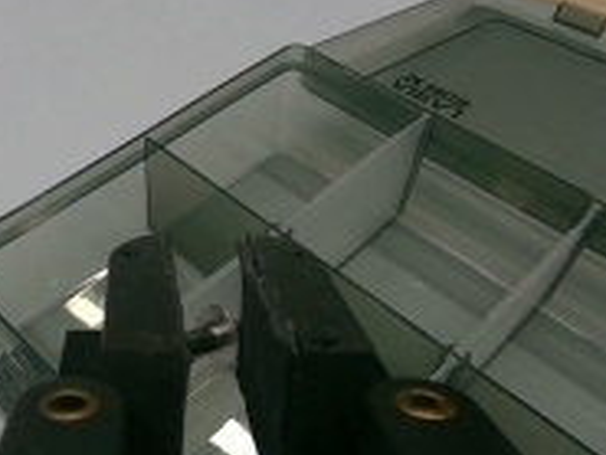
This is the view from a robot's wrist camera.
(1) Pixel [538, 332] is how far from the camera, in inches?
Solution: 8.4
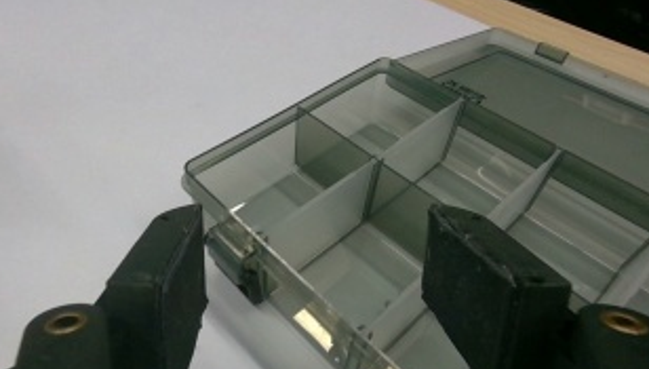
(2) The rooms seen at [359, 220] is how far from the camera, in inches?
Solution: 8.4
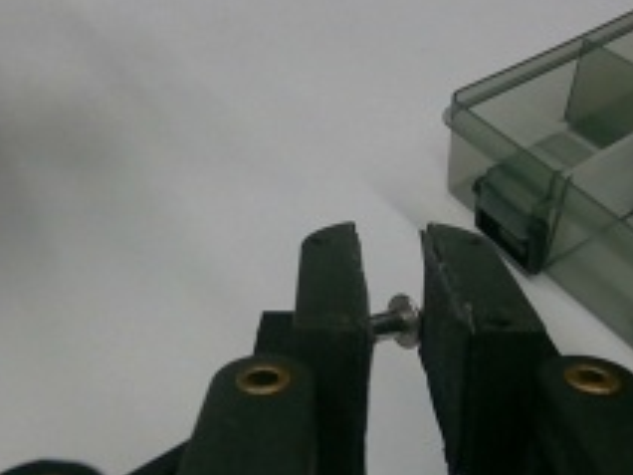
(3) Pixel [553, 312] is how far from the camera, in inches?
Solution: 7.8
